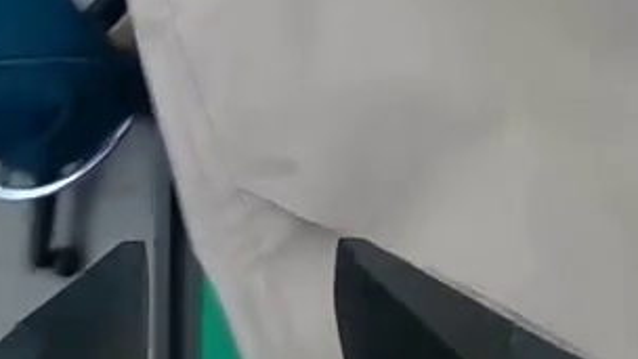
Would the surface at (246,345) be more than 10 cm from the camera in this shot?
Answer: yes
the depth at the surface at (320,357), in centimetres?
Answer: Somewhere near 23.3 cm.
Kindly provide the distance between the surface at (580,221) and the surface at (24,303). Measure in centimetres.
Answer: I get 119.9 cm.
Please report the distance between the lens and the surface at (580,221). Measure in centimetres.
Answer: Its depth is about 21.7 cm.
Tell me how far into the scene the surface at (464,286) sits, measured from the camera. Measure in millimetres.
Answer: Roughly 223 mm from the viewpoint.
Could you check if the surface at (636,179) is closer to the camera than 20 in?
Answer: yes
